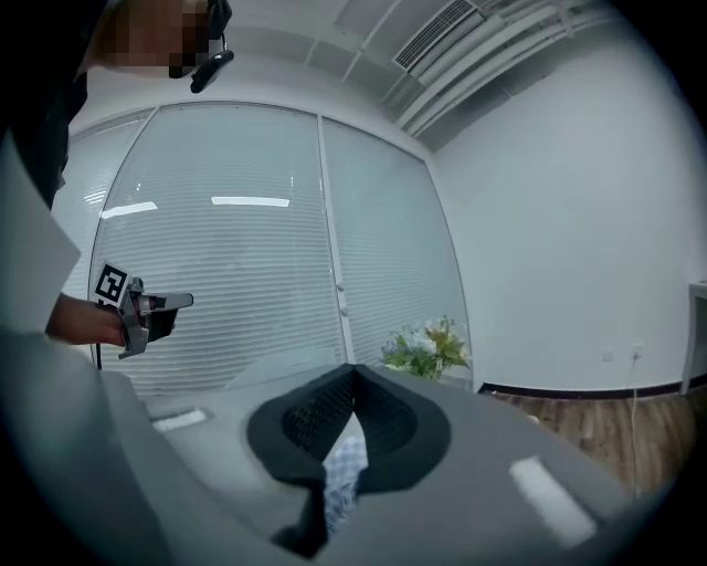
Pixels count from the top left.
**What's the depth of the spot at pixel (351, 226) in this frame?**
about 82.2 cm

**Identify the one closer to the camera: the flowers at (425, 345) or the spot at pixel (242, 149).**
the flowers at (425, 345)

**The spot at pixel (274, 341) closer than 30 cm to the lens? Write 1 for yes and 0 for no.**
0

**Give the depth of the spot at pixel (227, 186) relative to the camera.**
about 56.5 cm

